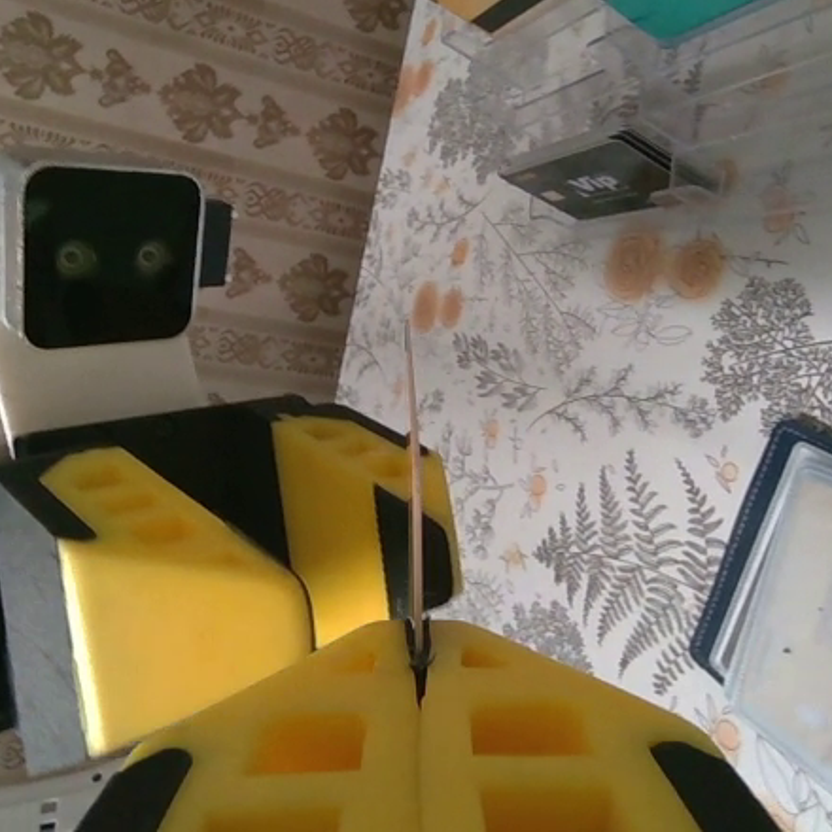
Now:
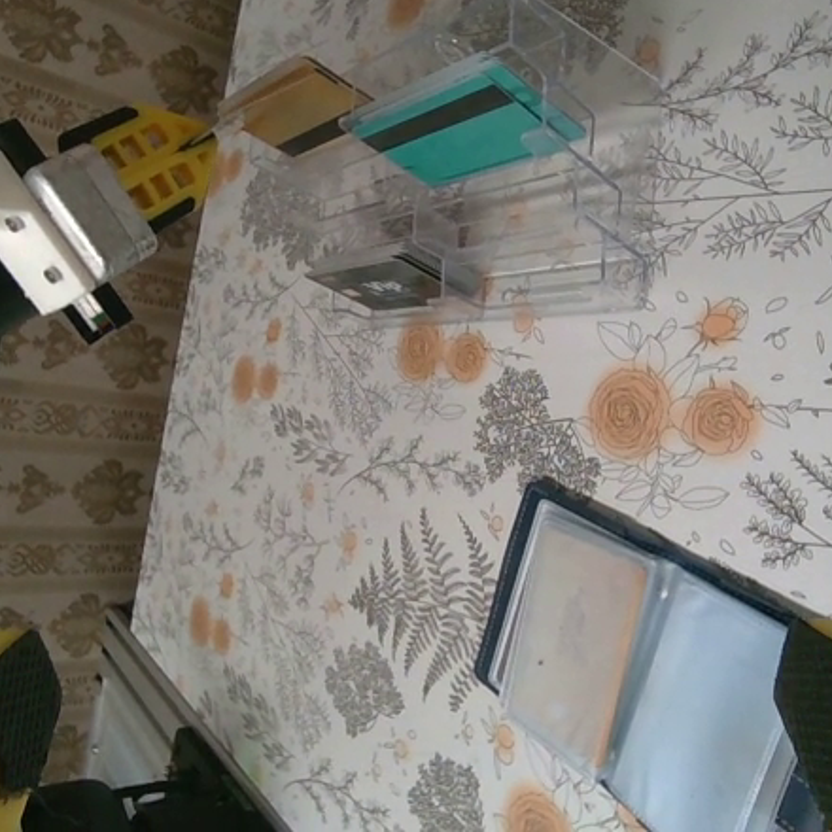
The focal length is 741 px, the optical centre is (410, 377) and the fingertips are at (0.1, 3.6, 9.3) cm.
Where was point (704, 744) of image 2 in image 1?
out of view
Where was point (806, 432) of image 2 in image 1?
out of view
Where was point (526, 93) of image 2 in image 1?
out of view
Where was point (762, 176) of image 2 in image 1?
out of view
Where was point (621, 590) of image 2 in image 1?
out of view
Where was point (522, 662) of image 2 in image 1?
[760, 647]
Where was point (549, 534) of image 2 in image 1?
[808, 487]
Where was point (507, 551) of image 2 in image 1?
[744, 506]
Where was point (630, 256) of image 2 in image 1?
out of view
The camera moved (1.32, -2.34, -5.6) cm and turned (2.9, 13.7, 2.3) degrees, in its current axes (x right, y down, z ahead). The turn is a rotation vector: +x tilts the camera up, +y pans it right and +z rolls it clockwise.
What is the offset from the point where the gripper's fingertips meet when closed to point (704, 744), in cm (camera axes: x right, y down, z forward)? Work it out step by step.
Same point in image 1: out of view, so can't triangulate
Estimated depth ≈ 26.7 cm
Right of the camera ≈ 10.7 cm
Down from the camera ≈ 13.4 cm
From the fingertips = (right, down, depth) - fingertips = (10.7, 13.4, 26.7) - (0.1, 3.6, 9.3) = (10.6, 9.8, 17.4) cm
Between the fingers? no
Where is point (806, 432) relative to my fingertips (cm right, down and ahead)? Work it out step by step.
Same point in image 1: out of view, so can't triangulate
Estimated depth ≈ 26.3 cm
Right of the camera ≈ 14.2 cm
Down from the camera ≈ 2.0 cm
From the fingertips = (right, down, depth) - fingertips = (14.2, 2.0, 26.3) - (0.1, 3.6, 9.3) = (14.1, -1.6, 17.0) cm
Between the fingers? no
